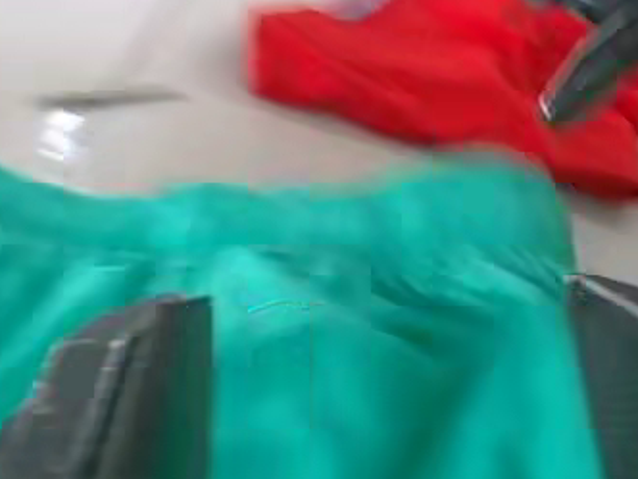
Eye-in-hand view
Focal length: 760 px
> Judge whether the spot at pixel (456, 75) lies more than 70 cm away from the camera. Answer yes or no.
no
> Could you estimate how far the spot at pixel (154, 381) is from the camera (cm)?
Looks like 6.9 cm.
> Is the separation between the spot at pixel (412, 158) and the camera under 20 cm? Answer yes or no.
no
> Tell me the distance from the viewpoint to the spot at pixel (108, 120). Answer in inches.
Roughly 12.6 in from the viewpoint.
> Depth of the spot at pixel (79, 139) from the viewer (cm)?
Depth: 30.1 cm.
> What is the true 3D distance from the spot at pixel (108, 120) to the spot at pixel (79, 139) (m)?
Roughly 0.023 m.
